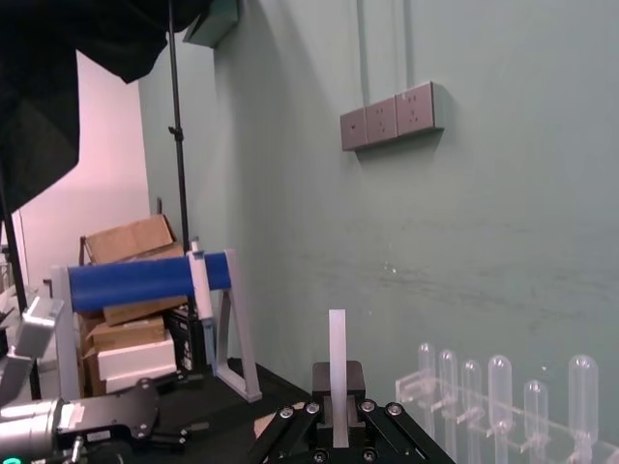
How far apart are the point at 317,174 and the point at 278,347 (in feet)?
2.037

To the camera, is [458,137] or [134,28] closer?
[458,137]

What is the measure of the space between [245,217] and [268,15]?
2.204 feet

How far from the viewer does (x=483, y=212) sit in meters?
0.687

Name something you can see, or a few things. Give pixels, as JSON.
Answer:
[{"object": "rod", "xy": [336, 348]}]

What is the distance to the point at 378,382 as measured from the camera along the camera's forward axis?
3.063ft

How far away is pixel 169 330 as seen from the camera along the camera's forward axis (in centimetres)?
187.2

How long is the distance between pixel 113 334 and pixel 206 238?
57.7 cm

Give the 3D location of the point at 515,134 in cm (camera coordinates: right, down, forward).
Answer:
(33.7, -17.3, 63.2)

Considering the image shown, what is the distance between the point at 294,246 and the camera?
3.848 ft

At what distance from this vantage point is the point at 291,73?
110.8 centimetres

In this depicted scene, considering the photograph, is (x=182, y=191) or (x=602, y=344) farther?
(x=182, y=191)

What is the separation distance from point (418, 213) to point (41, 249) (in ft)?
7.462

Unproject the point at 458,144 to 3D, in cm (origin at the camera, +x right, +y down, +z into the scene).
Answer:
(27.4, -17.6, 71.4)

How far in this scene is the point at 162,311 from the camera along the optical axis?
72.85 inches

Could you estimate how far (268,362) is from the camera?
53.74 inches

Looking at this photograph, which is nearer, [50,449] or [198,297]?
[50,449]

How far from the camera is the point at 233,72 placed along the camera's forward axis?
139.0 cm
